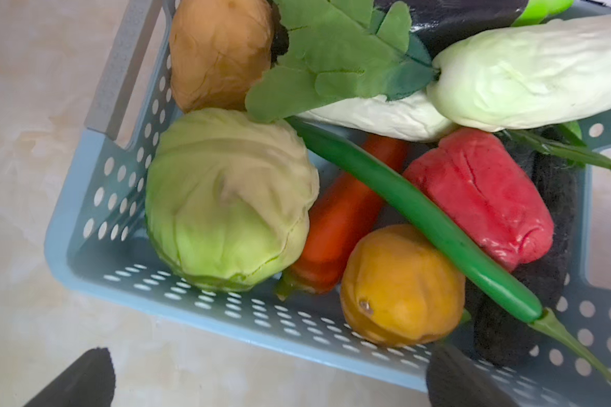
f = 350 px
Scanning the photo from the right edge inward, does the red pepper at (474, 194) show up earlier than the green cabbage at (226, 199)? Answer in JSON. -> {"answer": "yes"}
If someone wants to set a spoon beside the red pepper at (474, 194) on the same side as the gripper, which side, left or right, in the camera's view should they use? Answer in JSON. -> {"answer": "left"}
